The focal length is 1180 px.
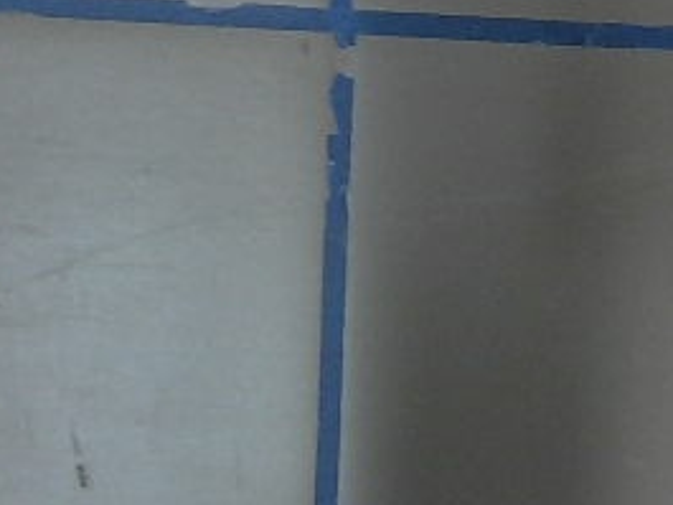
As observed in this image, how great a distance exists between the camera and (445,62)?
1.583 ft

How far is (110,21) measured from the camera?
48.9 cm

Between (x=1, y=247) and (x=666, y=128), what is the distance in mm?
282

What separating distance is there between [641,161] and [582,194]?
1.10 inches

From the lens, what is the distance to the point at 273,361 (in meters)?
0.50

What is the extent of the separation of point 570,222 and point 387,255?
0.255ft

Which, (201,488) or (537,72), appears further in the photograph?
(201,488)

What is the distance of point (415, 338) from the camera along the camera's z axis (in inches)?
19.60

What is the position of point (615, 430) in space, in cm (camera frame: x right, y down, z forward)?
(11.9, 7.5, 49.7)

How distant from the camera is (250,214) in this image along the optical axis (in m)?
0.50

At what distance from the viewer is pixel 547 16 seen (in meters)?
0.48

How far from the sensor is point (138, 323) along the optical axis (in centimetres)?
50.5

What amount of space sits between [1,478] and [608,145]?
11.51 inches

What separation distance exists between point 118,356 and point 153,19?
0.466ft

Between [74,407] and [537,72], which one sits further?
[74,407]

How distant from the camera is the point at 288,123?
1.608ft

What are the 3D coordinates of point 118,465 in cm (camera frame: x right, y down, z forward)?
(-9.2, 9.0, 51.3)

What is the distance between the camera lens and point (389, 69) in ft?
1.59

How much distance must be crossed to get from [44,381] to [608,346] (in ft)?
0.78

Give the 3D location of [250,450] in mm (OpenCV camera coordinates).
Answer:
(-36, 84, 509)
